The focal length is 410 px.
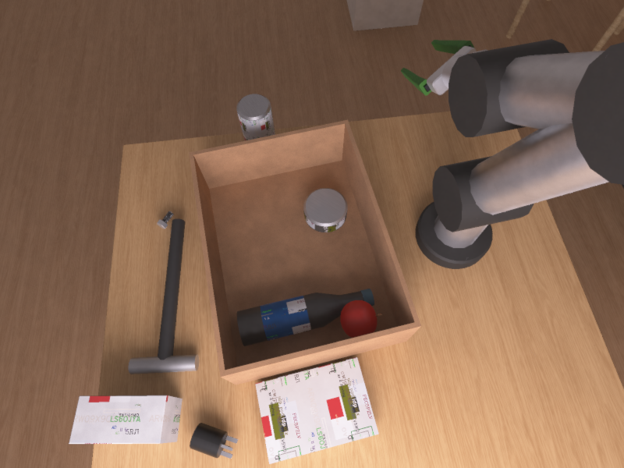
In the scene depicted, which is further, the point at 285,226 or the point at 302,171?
the point at 302,171

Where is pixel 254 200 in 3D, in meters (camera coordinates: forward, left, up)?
(0.841, 0.117, 0.069)

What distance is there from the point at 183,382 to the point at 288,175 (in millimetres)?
442

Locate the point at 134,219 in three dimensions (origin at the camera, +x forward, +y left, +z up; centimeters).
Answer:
(83.1, 35.7, 2.9)

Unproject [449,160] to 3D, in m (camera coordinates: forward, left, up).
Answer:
(0.877, -0.293, 0.157)

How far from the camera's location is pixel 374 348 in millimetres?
700

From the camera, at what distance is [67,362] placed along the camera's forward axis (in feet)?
4.707

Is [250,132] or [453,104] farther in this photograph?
[250,132]

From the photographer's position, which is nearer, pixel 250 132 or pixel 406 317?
pixel 406 317

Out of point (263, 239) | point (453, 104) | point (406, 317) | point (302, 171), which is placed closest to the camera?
point (453, 104)

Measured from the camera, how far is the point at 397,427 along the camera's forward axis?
2.169 ft

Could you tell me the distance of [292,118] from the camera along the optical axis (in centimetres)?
187.3

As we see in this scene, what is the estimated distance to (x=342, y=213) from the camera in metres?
0.785

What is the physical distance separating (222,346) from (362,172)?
37.1 centimetres

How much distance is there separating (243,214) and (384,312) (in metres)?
0.332

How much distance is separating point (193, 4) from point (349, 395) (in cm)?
227.2

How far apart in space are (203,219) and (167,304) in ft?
0.549

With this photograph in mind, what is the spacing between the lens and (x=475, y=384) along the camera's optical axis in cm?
68.6

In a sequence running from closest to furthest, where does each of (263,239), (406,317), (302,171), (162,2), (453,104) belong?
(453,104) < (406,317) < (263,239) < (302,171) < (162,2)

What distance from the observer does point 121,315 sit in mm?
748

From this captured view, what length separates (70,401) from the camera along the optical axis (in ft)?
4.529

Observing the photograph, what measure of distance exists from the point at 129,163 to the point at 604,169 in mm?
847

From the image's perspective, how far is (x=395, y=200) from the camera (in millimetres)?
838
